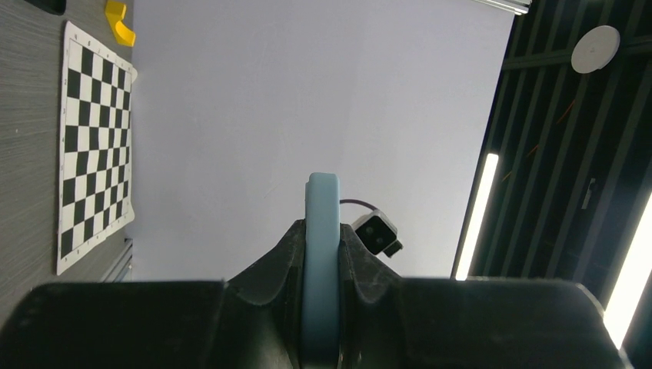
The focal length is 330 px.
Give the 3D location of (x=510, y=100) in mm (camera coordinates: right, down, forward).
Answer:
(1356, -626, 2428)

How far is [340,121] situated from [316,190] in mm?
753

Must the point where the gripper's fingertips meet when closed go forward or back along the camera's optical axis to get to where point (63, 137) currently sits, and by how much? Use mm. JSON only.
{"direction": "forward", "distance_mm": 283}

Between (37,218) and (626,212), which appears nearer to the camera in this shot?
(37,218)

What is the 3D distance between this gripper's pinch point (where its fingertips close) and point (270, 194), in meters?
0.72

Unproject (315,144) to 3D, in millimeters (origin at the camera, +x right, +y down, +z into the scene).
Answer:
(-27, -104, 855)

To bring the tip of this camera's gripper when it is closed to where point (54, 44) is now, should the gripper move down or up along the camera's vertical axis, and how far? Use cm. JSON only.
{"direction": "up", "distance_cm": 18.7}

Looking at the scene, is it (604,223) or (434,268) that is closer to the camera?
(434,268)

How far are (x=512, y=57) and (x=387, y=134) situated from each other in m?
2.07

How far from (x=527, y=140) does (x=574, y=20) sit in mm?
740

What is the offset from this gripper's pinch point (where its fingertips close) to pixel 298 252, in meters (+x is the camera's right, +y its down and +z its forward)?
(-0.005, 0.002, -0.048)

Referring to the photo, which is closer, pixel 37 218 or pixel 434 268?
pixel 37 218

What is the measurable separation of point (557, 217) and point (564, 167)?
0.32 metres

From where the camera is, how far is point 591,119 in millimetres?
1874

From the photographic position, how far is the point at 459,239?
104.1cm

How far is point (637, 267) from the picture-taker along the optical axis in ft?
5.02

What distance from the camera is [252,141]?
815mm

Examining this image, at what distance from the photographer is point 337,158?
878mm

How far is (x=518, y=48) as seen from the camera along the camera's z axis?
235.0cm

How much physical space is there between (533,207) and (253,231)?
2.03m

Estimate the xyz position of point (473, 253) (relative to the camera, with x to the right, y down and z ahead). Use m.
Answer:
(1.173, 0.542, 2.635)

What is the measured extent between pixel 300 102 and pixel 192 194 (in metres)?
0.35

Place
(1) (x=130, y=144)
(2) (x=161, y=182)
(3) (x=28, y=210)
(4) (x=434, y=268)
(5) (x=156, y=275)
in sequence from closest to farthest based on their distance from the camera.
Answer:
(3) (x=28, y=210) < (1) (x=130, y=144) < (2) (x=161, y=182) < (5) (x=156, y=275) < (4) (x=434, y=268)

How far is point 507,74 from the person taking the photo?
7.992 ft

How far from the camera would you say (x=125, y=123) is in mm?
669

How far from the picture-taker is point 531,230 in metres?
2.20

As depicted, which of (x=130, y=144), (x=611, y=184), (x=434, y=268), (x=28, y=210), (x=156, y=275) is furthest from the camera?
(x=611, y=184)
